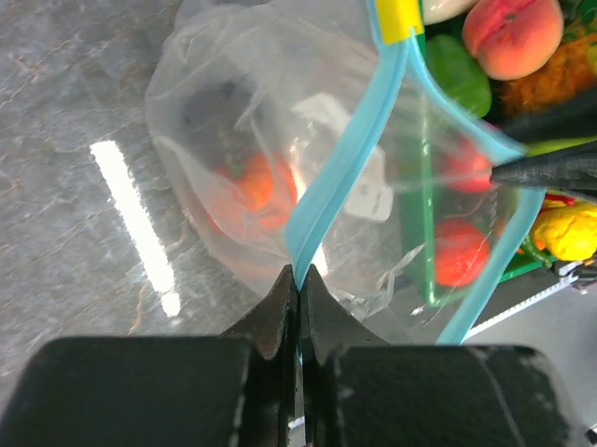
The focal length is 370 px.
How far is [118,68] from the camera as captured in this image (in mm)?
298

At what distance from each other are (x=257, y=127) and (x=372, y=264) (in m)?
0.202

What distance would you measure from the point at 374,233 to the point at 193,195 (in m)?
0.200

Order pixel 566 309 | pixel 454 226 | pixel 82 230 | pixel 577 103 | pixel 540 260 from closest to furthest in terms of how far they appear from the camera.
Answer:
pixel 577 103 → pixel 82 230 → pixel 454 226 → pixel 540 260 → pixel 566 309

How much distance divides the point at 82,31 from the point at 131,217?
15.4cm

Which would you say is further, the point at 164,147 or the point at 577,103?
the point at 164,147

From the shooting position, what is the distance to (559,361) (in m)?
0.642

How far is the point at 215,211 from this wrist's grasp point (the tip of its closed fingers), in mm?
222

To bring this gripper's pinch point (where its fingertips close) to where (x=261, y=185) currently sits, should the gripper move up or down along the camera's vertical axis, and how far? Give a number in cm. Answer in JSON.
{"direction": "up", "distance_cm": 5.6}

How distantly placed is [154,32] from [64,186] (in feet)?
0.492

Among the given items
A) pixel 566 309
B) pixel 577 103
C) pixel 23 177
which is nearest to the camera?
pixel 577 103

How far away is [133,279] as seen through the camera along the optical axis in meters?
0.347

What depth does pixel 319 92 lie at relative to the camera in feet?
1.075

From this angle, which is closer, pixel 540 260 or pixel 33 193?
pixel 33 193

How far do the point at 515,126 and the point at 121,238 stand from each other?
1.046 feet

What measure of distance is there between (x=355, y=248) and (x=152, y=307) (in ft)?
0.730

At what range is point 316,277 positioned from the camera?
0.424 ft

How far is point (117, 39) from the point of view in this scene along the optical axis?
293 millimetres

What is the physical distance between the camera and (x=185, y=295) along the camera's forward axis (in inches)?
14.52

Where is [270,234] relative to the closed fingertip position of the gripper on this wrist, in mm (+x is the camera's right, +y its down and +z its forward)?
(-31, -9, 217)

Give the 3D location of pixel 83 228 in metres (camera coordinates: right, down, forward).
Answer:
(-0.194, 0.003, 0.320)

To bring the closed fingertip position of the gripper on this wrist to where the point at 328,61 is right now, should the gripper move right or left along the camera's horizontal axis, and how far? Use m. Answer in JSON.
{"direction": "right", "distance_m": 0.024}

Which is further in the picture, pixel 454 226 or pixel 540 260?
pixel 540 260

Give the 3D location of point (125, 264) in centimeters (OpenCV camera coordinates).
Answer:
(-16.7, 3.6, 34.0)

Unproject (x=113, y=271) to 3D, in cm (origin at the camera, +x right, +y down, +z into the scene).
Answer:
(-17.7, 4.3, 33.8)

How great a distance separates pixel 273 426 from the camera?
0.062 meters

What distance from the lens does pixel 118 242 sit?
33.3 centimetres
